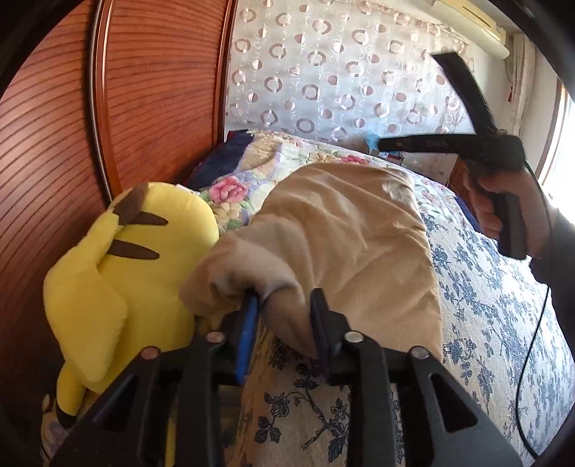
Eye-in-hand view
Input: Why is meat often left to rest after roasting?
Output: Resting helps the meat hold on to more of its juices when it is cut.
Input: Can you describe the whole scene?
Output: This is an indoor room with a bed covered in patterned fabric, where a crumpled tan cloth lies near a black gripper. A yellow plush toy rests beside reddish-brown slatted wood on the left, and a hand holds a black device with a cable on the right. A pale patterned curtain hangs in the background.
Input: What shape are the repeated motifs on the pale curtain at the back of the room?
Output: Circles or rings
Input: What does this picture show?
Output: A black gripper is at a piece of tan cloth on a patterned bed, with a yellow plush toy to the left and a hand holding a black device on the right.
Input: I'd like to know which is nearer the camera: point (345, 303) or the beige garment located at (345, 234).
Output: point (345, 303)
